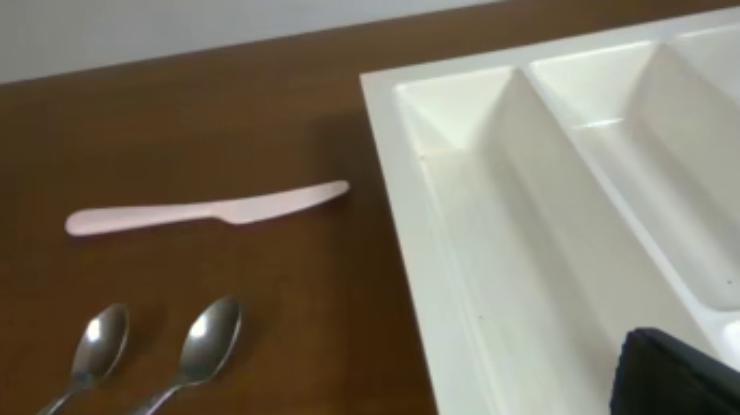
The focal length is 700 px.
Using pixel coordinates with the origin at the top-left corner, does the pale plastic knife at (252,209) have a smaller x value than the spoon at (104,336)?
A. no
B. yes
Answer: A. no
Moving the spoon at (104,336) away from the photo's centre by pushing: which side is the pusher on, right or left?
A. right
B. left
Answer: A. right
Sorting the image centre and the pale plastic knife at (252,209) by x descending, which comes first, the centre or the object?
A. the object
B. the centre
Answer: B. the centre
